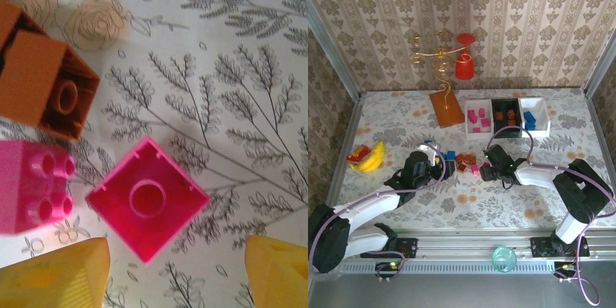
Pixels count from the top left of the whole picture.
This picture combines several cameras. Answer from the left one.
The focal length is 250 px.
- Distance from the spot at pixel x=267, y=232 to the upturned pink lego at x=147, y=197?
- approx. 0.053 m
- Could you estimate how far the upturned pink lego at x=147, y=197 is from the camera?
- approx. 0.091 m
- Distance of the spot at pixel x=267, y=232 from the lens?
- approx. 0.100 m
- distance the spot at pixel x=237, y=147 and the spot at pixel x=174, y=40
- approx. 0.057 m
